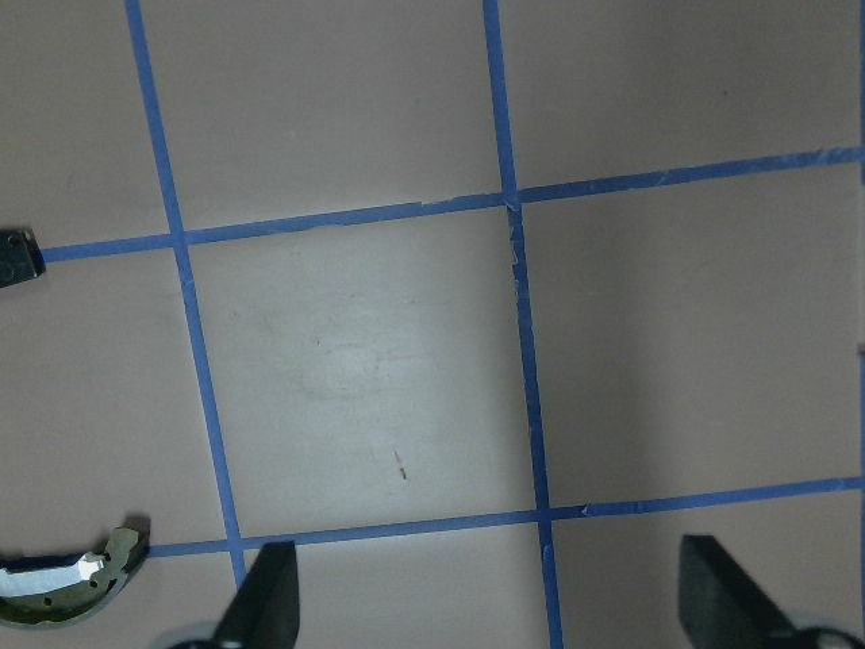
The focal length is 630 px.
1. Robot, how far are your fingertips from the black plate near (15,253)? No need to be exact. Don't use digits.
seventeen inches
